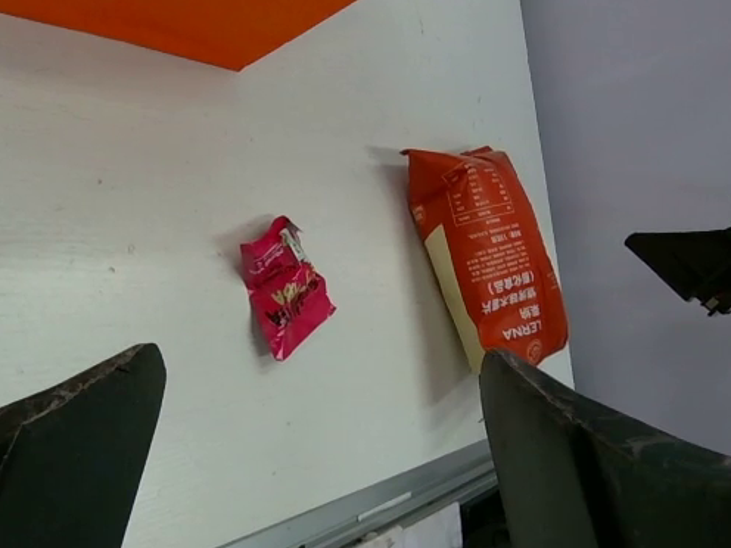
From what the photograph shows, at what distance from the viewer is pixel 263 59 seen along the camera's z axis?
1.554 ft

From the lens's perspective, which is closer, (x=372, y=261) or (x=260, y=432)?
(x=260, y=432)

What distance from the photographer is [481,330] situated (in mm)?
540

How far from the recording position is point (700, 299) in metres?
0.51

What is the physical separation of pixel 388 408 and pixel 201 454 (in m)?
0.20

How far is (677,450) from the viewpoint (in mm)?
83

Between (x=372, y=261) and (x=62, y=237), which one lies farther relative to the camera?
(x=372, y=261)

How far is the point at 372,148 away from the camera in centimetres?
56.5

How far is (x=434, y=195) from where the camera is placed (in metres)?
0.56

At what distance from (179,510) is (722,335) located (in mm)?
719

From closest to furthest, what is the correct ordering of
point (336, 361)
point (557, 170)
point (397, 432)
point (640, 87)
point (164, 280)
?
1. point (164, 280)
2. point (336, 361)
3. point (397, 432)
4. point (640, 87)
5. point (557, 170)

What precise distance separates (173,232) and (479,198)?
0.29 m

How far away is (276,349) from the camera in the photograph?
42.0 centimetres

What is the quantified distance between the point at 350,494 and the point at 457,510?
0.505 feet

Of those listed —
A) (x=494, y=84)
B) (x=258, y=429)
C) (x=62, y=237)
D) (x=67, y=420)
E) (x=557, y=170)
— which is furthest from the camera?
(x=557, y=170)

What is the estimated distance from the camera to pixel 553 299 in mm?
597

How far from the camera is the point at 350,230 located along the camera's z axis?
1.721 ft

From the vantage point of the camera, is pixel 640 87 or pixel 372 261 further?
pixel 640 87

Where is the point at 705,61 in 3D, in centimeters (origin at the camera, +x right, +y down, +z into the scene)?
(44.4, -27.8, 78.1)

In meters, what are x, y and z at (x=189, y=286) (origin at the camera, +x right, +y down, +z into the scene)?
(-0.121, 0.009, 0.391)

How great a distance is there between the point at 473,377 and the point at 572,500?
1.853 feet

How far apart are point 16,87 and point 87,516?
0.31m

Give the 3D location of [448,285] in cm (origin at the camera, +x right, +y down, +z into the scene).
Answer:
(8.0, 1.1, 56.4)
